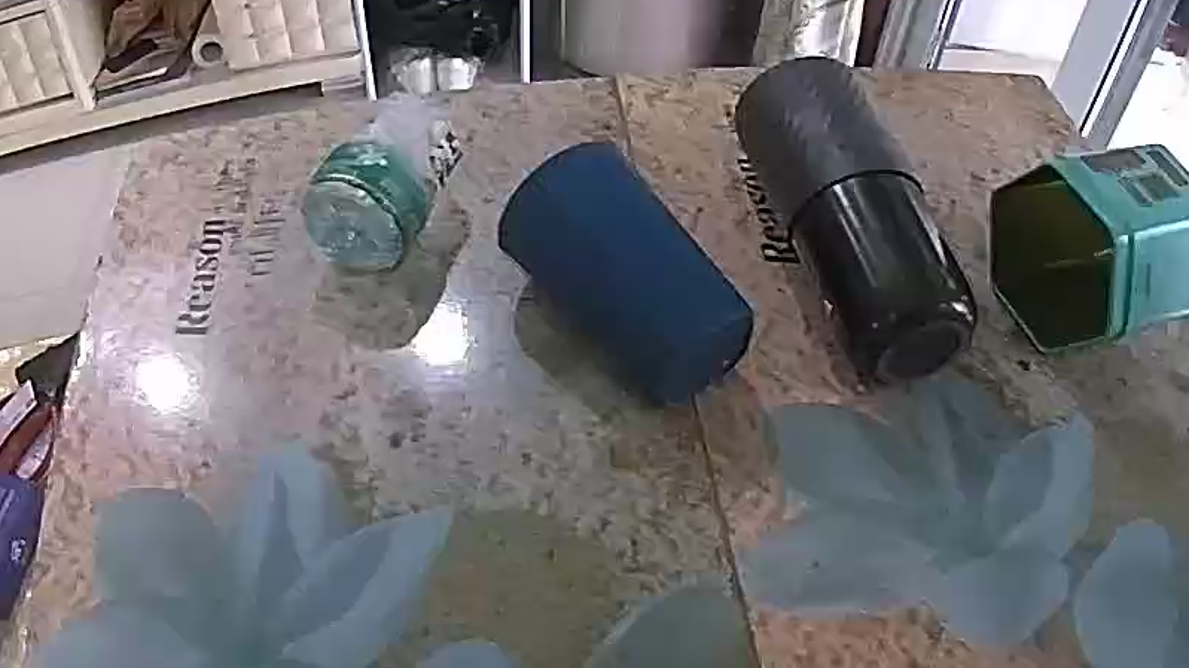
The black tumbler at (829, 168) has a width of 67mm.
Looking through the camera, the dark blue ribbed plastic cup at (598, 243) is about 385mm away.
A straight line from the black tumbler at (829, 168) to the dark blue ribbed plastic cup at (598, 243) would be 119mm long.
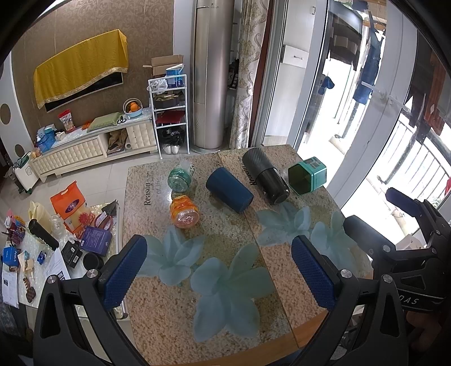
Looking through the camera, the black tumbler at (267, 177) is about 452mm away.
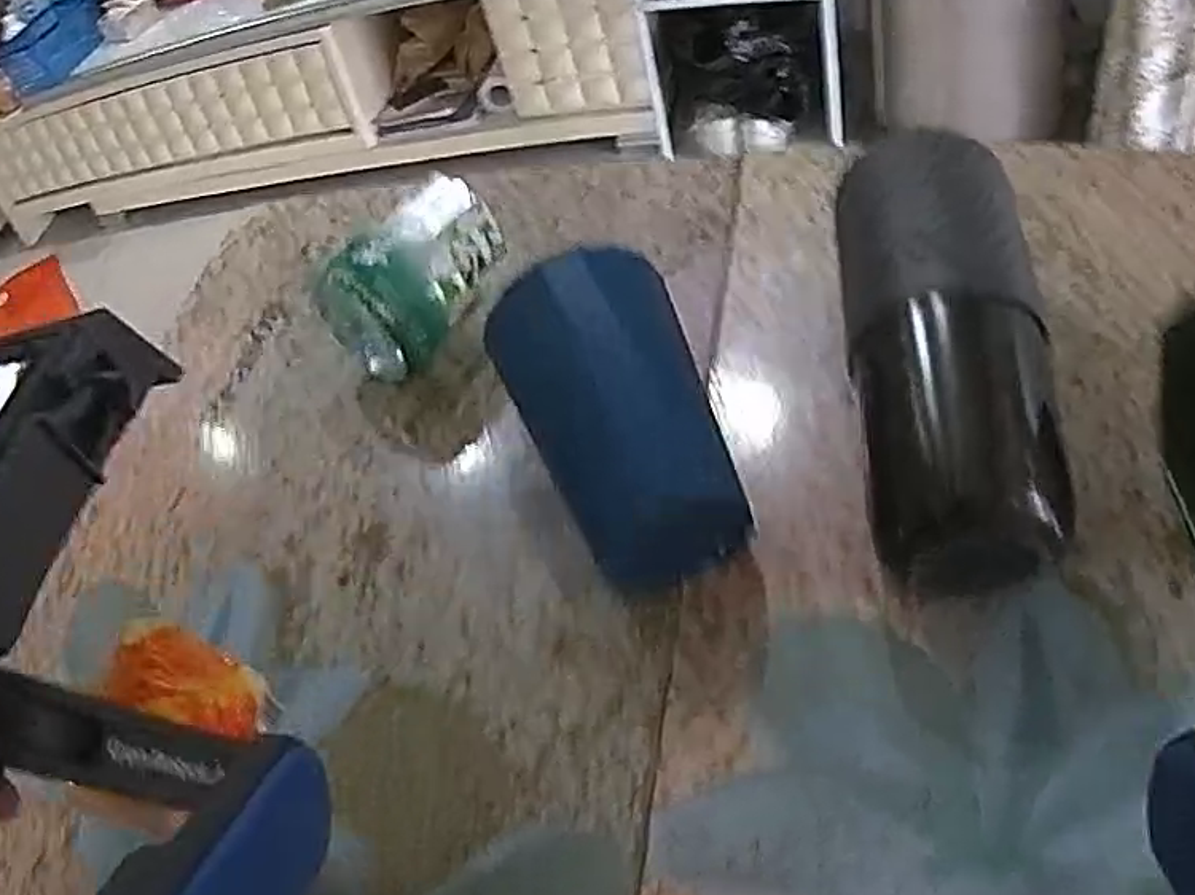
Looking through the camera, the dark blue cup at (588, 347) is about 331mm away.
